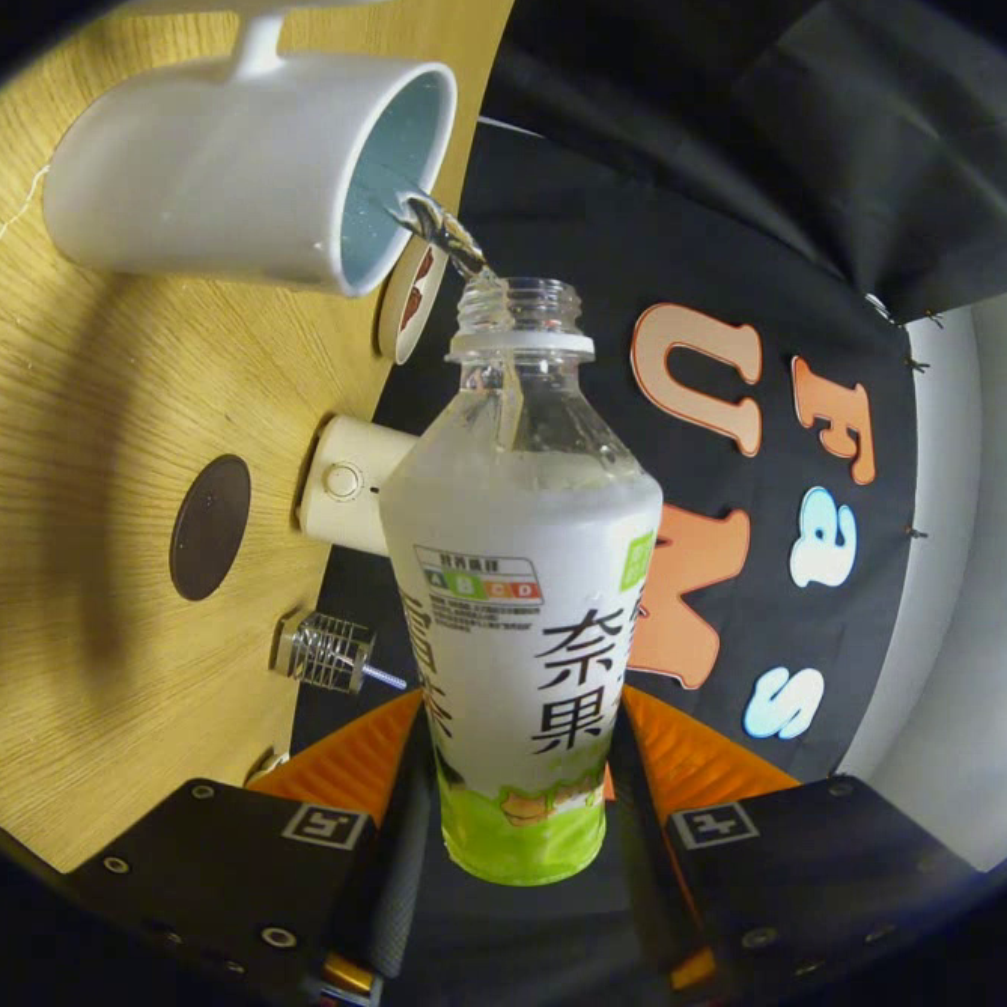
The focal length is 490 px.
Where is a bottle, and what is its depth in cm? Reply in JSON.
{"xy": [523, 497], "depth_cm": 7.9}
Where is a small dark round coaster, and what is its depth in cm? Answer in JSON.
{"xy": [208, 530], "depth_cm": 25.0}
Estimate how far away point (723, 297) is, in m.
0.918
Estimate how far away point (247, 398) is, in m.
0.261
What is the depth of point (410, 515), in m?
0.084
